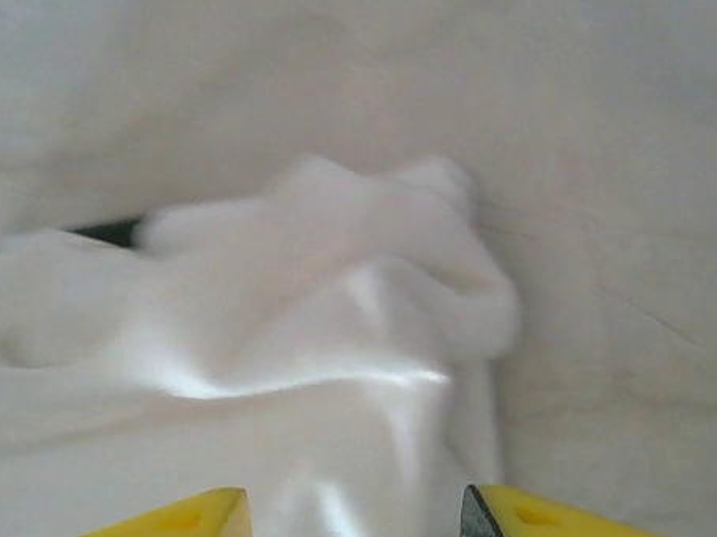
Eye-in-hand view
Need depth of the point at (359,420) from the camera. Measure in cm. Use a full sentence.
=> The z-distance from the camera to the point at (359,420) is 16.3 centimeters.
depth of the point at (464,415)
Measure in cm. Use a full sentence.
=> The depth of the point at (464,415) is 16.4 centimeters.
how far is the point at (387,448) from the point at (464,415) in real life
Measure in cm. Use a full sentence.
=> A string stretched from the point at (464,415) to the point at (387,448) would measure 2.2 centimeters.
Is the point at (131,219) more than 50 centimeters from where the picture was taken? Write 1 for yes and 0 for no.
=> 0
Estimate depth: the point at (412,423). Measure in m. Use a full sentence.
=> From where the picture was taken, the point at (412,423) is about 0.156 meters away.
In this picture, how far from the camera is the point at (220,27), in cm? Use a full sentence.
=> Measured from the camera, the point at (220,27) is 21.3 centimeters away.
